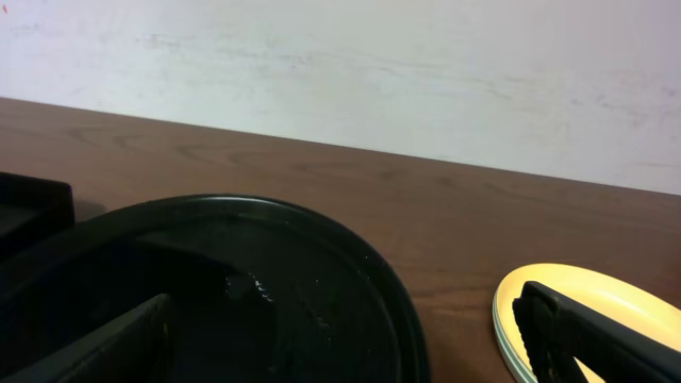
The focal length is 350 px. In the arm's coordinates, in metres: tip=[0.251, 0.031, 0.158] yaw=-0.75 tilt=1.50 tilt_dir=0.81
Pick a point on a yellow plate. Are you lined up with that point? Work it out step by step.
Yellow plate: at (609, 296)
Where the gripper would land if lowered vertically: below the picture
Error right in the picture ≈ 0.271 m
Error up in the picture ≈ 0.172 m
Picture right, in the arm's axes = (cos(yaw), sin(yaw)) = (cos(-0.75), sin(-0.75)) = (0.732, -0.682)
Picture up, in the arm's axes = (-sin(yaw), cos(yaw)) = (0.682, 0.732)
Move = error right × picture right + error up × picture up = 0.271 × (0.732, -0.682) + 0.172 × (0.682, 0.732) = (0.316, -0.059) m
Goal = tip + move = (0.251, 0.031) + (0.316, -0.059) = (0.567, -0.028) m
Length of the move = √(0.316² + (-0.059)²) = 0.321 m
Lined up (within 0.02 m)? 0.321 ≥ 0.02, so no
